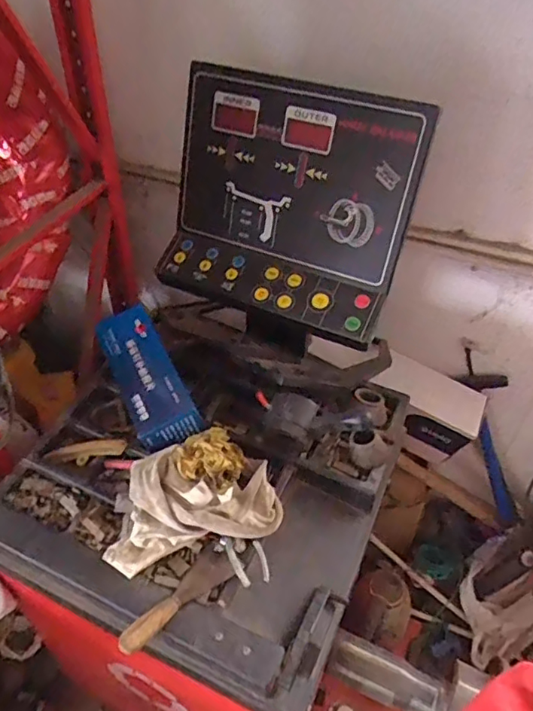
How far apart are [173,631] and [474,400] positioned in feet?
2.455

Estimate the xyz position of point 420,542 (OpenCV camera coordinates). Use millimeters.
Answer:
(378, 459, 1337)

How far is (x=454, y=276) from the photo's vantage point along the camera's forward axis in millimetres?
1033

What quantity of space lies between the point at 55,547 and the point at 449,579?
3.138 ft

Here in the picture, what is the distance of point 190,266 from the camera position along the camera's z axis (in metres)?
0.886

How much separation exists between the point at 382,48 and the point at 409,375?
1.954 ft

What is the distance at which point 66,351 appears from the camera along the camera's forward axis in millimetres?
1577

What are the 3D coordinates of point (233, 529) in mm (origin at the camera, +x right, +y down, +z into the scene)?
(-45, 237, 742)

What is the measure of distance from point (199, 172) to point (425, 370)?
0.612 m

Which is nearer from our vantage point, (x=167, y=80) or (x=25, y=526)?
(x=25, y=526)

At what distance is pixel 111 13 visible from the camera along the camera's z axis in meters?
1.044

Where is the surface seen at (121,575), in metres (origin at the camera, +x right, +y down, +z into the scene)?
(-0.196, 0.297, 0.739)

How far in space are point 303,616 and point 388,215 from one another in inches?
21.96

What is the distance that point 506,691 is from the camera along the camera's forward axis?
1.272ft

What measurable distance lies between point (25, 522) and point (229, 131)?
2.139 feet

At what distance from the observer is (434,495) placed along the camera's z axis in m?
1.327

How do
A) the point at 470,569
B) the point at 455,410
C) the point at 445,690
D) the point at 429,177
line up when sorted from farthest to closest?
the point at 470,569 > the point at 455,410 > the point at 429,177 > the point at 445,690

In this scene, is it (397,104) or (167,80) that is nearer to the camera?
(397,104)

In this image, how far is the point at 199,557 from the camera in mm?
751

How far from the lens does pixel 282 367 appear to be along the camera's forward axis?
2.912 ft

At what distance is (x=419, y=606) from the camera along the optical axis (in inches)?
53.86

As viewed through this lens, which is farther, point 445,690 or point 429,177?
point 429,177

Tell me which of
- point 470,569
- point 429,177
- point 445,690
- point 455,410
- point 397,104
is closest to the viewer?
point 397,104
